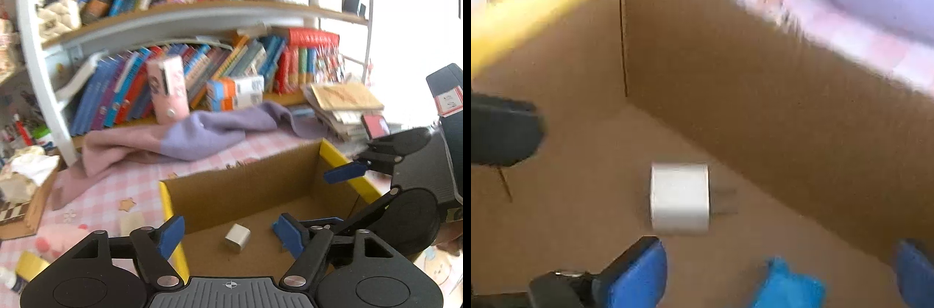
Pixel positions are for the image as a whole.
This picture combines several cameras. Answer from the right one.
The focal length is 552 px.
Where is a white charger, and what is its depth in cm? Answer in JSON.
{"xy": [681, 198], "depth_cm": 25.8}
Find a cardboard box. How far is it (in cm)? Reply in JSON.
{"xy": [798, 97], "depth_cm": 23.7}
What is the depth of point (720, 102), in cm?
27.1
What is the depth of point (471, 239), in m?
0.248
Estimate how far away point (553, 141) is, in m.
0.282
